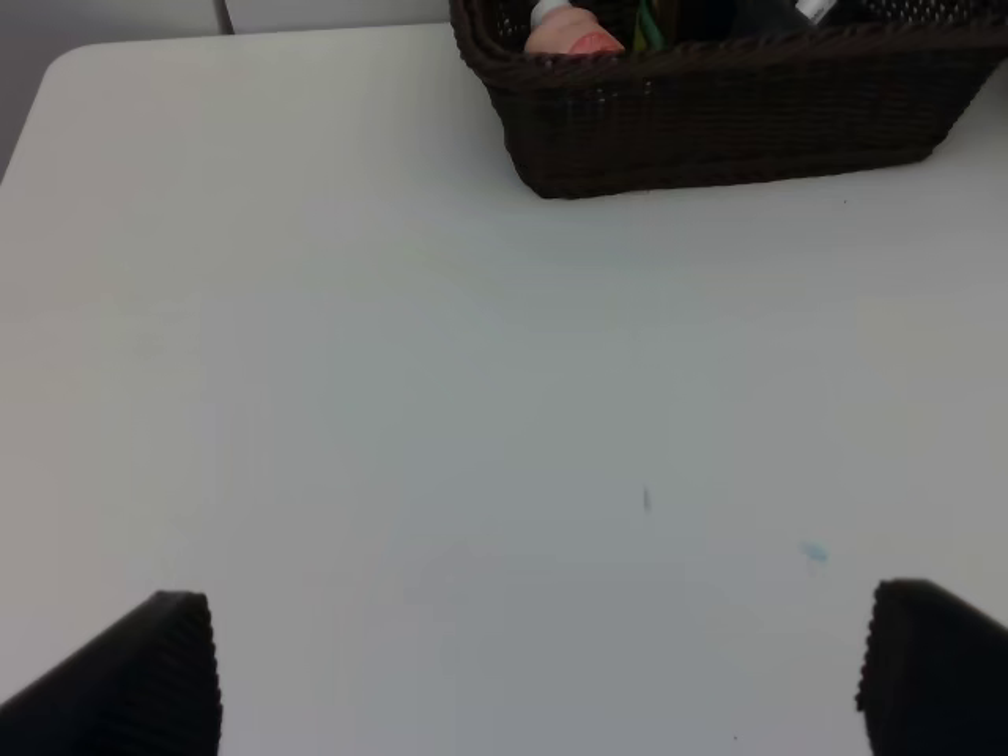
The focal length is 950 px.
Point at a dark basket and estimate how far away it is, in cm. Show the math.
Location: (723, 111)
Endpoints: (490, 99), (970, 99)
Span in the image = 970 - 490 = 480 px
Physical span ≈ 23.7 cm
Depth = focal length × physical span / span in the image = 950 × 23.7 / 480 = 46.9 cm
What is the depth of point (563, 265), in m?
0.493
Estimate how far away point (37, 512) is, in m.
0.403
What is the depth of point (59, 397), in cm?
44.1
